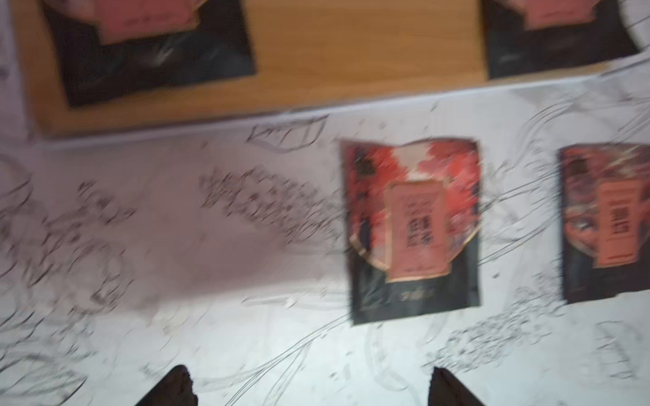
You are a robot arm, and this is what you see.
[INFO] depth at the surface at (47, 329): 13.2 cm
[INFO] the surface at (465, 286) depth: 17.8 cm
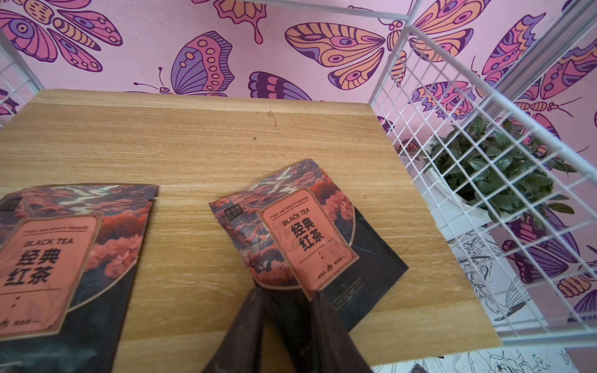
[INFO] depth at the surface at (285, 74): 42.6 cm
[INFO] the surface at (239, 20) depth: 35.3 cm
